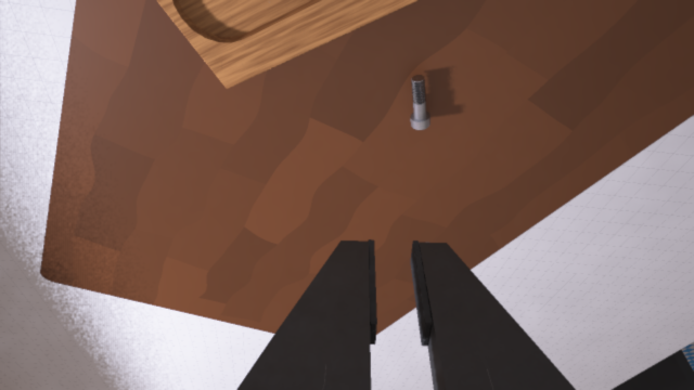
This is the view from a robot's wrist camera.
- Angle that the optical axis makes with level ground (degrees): 43
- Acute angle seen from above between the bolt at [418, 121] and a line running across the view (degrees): 80
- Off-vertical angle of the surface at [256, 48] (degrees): 90
